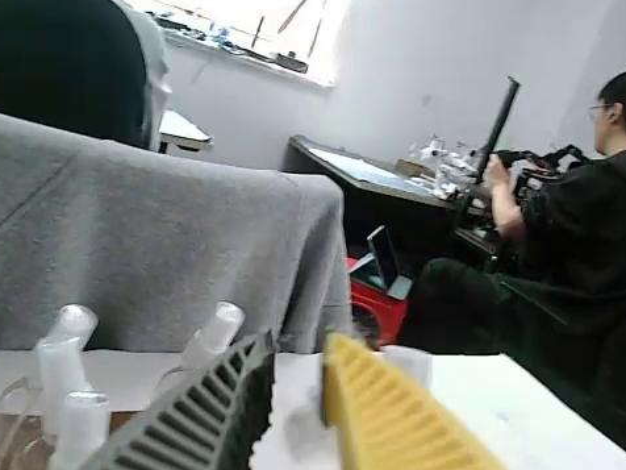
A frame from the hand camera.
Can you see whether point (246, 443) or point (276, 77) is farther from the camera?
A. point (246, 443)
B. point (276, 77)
B
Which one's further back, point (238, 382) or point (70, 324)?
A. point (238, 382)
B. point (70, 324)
B
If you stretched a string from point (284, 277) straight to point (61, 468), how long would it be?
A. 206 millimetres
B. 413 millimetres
B
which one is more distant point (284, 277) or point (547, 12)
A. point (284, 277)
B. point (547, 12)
B
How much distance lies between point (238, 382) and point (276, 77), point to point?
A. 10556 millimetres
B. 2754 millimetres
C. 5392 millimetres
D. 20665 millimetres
B
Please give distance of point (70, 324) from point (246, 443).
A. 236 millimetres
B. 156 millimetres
A
